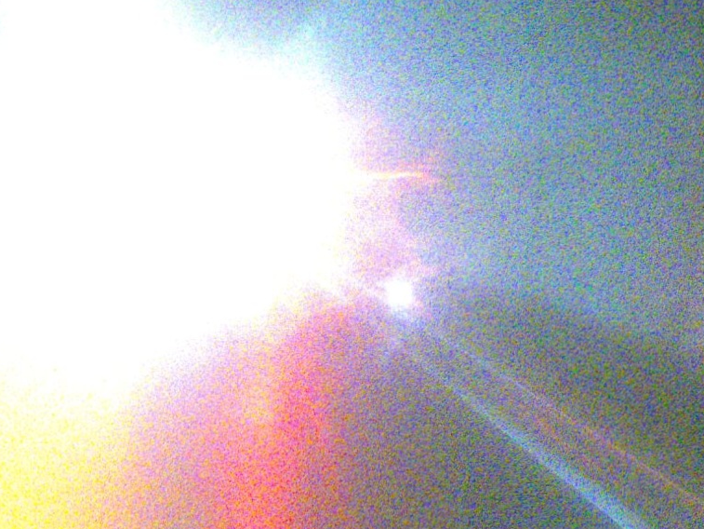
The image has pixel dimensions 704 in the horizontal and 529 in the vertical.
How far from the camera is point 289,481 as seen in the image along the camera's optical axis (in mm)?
26851

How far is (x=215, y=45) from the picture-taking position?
1053 inches

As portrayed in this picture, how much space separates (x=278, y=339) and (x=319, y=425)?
798 millimetres

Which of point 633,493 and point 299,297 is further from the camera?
point 299,297

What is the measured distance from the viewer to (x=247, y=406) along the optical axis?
26702mm

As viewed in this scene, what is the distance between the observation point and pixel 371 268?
26792 mm

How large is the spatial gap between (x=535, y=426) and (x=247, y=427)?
8.93 m

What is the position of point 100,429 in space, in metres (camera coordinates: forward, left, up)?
(26.60, 2.10, -1.37)

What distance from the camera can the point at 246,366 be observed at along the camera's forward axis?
2669 centimetres

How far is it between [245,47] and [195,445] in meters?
3.34

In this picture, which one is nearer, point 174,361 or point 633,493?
point 633,493

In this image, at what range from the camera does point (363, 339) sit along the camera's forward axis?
2697 centimetres

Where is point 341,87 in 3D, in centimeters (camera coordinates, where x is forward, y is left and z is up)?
(2681, 9, 148)

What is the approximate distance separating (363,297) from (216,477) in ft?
6.34

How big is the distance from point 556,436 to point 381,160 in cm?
965

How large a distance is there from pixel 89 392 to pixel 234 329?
1326mm

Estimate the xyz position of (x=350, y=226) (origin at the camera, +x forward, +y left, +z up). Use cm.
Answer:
(2675, 1, 31)

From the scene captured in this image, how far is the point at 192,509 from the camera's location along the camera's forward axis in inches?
1053

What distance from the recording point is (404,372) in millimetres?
26889

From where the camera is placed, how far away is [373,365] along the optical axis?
2678 centimetres

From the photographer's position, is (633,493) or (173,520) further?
(173,520)
